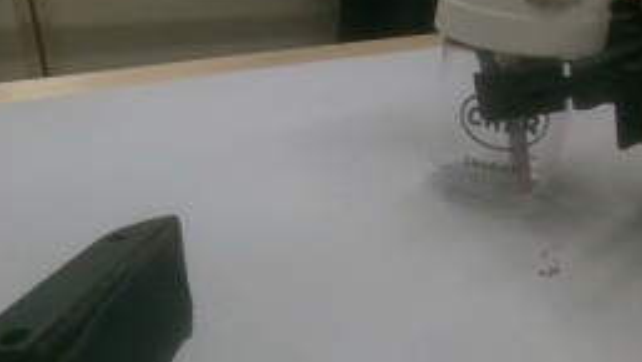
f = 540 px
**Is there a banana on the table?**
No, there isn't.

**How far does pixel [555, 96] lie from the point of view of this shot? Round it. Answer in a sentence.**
Pixel [555, 96] sits about 23 cm away.

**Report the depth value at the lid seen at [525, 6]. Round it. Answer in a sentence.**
The lid seen at [525, 6] sits about 22 cm away.

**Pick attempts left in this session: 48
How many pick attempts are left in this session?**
48 pick attempts

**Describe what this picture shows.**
A black gripper holds a clear container with a cream top and dark lettering over a pale surface, with another dark gripper part at the lower left.

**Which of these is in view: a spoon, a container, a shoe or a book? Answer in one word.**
Container

